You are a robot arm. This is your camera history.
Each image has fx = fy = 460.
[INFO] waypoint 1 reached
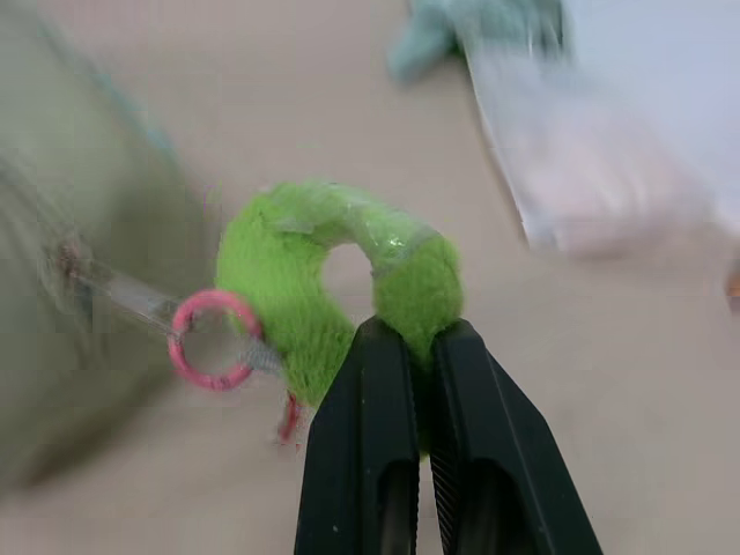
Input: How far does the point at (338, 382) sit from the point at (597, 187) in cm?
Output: 33.4 cm
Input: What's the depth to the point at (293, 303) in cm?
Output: Maybe 10.0 cm.
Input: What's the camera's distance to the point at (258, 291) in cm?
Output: 10.3 cm from the camera.
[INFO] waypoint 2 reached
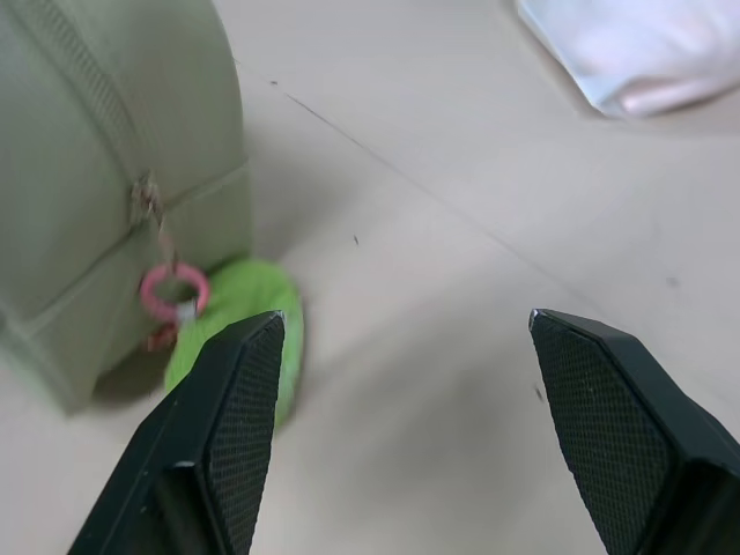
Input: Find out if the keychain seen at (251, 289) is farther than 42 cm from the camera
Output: nope
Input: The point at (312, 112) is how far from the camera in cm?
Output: The camera is 29.7 cm from the point at (312, 112).
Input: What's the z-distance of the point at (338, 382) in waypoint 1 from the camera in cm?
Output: 7.3 cm.
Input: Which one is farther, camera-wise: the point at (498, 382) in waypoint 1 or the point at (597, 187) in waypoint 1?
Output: Looks like the point at (597, 187) in waypoint 1.
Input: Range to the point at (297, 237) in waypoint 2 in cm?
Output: 23.4 cm.
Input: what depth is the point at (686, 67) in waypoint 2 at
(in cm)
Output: I'd say 29.8 cm.
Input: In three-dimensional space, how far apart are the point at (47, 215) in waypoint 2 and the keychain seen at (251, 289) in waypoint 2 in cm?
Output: About 8.3 cm.
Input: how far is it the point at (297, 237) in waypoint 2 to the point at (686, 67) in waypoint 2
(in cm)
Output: I get 28.1 cm.
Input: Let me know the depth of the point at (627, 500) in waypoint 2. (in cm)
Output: Approximately 6.8 cm.
